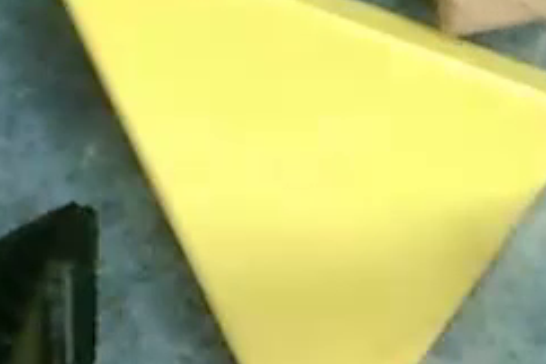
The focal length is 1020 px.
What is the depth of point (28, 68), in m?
0.12
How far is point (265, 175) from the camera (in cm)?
10.7
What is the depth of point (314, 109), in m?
0.10
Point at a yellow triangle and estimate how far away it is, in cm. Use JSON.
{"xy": [346, 157], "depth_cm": 10.6}
